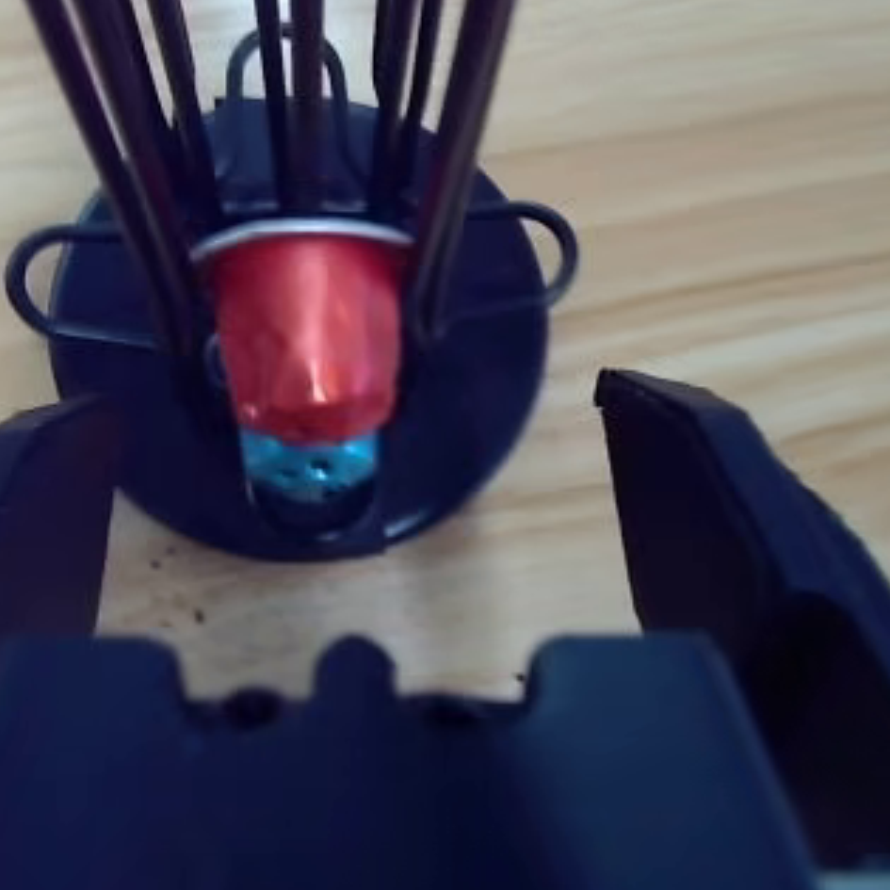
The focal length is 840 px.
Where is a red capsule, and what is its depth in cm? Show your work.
Position in the image: (303, 329)
Edge pixels: (302, 221), (302, 442)
Apparent span = 442 - 221 = 221 px
True span ≈ 3.2 cm
Distance = focal length * true span / apparent span = 840 * 3.2 / 221 = 12.2 cm
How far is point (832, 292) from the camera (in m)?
0.202
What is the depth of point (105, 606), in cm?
17.5
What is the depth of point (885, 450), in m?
0.191
